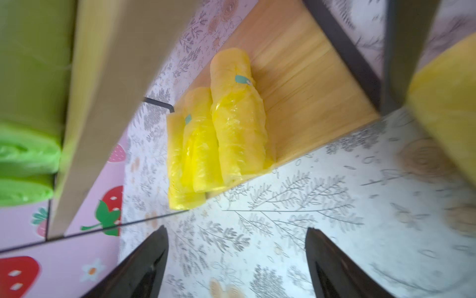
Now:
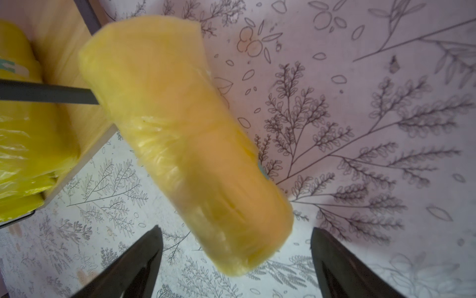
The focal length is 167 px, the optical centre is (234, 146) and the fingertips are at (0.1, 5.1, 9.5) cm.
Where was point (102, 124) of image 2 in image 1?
[327, 133]
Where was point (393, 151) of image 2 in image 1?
out of view
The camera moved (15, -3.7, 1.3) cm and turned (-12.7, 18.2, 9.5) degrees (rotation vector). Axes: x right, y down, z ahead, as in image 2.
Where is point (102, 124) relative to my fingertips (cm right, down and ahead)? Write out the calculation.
Match in image 1: (327, 133)
Lens distortion: small
With the camera's turn undone = (327, 133) rotated by (12.7, -18.2, -9.5) degrees = (263, 88)
Shift in x = 263 - 102 = 161 px
Pixels from centre = 263 - 234 = 29 px
Depth = (focal length * move right - pixels from centre * move ahead) / shift = (167 * 15 - 29 * 1.3) / 161 = (2505 - 37.7) / 161 = 2467.3 / 161 = 15.3 cm
Right of the camera = (x - centre x) * depth / focal length = (102 - 234) * 15.3 / 167 = -12.1 cm
Down from the camera = (y - centre y) * depth / focal length = (124 - 146) * 15.3 / 167 = -2.0 cm
Offset = (right, down, depth) - fingertips = (-12.1, -2.0, 15.3) - (0.1, 5.1, 9.5) = (-12.2, -7.1, 5.8) cm
Between the fingers? no
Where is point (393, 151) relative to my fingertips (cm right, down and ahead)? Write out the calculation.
Match in image 1: out of view, so can't triangulate
Depth by eye ≈ 8.6 cm
Right of the camera = (x - centre x) * depth / focal length = (393 - 234) * 8.6 / 167 = 8.2 cm
Down from the camera = (y - centre y) * depth / focal length = (151 - 146) * 8.6 / 167 = 0.3 cm
Offset = (right, down, depth) - fingertips = (8.2, 0.3, 8.6) - (0.1, 5.1, 9.5) = (8.1, -4.8, -0.9) cm
Between the fingers? no
